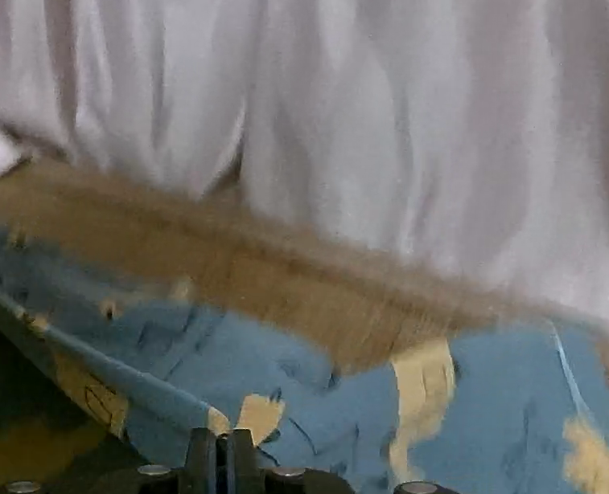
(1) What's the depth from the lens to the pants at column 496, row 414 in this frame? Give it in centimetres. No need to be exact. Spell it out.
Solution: thirty-one centimetres
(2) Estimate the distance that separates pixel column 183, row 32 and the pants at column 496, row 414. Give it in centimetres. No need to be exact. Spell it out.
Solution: thirty-eight centimetres
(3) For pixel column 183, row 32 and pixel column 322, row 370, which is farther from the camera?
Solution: pixel column 183, row 32
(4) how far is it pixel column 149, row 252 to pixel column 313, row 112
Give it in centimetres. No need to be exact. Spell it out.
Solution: sixteen centimetres
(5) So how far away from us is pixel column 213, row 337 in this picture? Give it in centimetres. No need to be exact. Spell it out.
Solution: thirty-four centimetres
